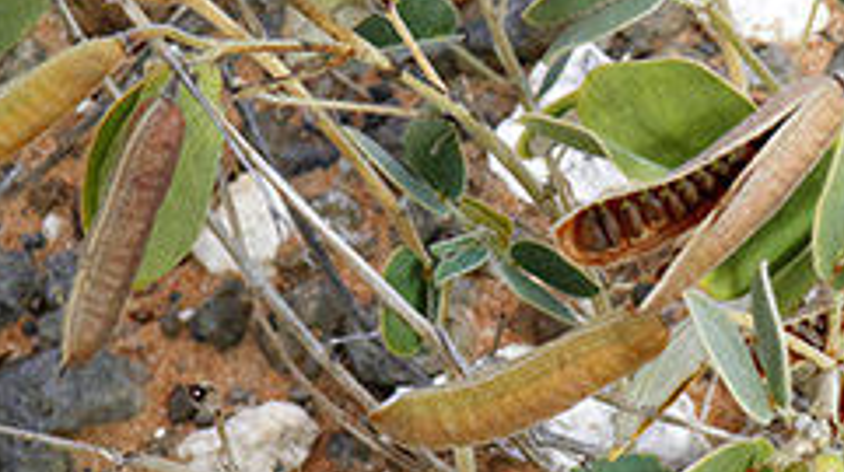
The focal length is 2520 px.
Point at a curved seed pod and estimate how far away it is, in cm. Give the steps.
Position in the image: (527, 386)
Endpoints: (386, 435), (667, 330)
Size in the image = √((667 − 386)² + (435 − 330)²) = 300 px
True size ≈ 3.9 cm
Depth = focal length × true size / size in the image = 2520 × 3.9 / 300 = 32.8 cm
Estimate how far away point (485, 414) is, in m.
0.334
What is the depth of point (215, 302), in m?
0.492
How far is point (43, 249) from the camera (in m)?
0.497
